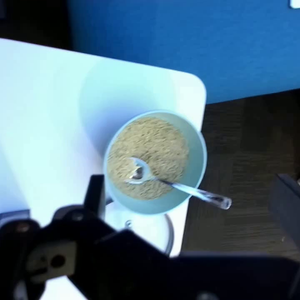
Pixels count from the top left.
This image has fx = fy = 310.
| range to the spot at x=101, y=128 | 46.0cm |
| est. distance the blue sofa @ x=235, y=45 to the white table @ x=26, y=95 | 49.3cm |
| depth reading for the blue sofa @ x=235, y=45 | 70.8cm |
